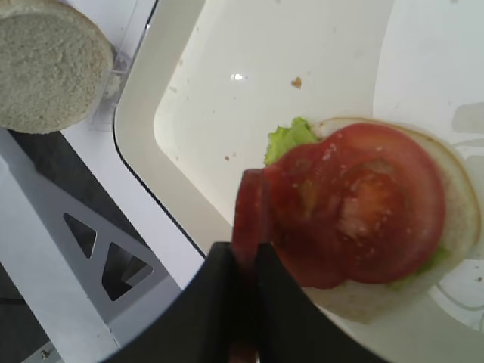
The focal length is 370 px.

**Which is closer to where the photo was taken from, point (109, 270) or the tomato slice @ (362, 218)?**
the tomato slice @ (362, 218)

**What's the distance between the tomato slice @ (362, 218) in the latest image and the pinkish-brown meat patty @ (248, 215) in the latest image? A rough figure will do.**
58 millimeters

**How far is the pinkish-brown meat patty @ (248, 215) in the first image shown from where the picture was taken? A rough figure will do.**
109 millimeters

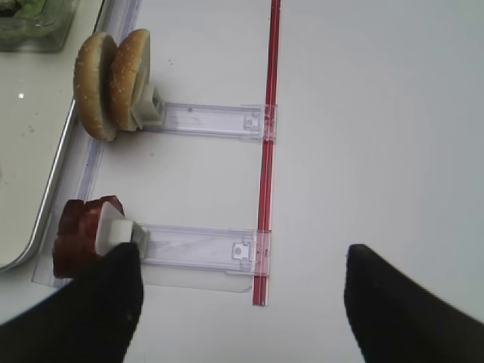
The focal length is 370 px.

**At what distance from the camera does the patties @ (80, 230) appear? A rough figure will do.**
263 millimeters

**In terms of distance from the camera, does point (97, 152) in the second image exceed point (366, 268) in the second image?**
yep

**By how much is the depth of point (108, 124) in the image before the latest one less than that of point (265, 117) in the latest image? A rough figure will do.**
101 millimeters

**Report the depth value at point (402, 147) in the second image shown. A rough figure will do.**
353 millimeters

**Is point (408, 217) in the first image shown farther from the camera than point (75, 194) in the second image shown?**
nope

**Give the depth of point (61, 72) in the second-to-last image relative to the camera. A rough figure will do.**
233 millimeters

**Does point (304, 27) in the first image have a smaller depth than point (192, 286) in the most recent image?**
yep

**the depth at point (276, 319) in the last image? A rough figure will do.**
294 millimeters

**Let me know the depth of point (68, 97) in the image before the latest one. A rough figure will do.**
246 millimeters

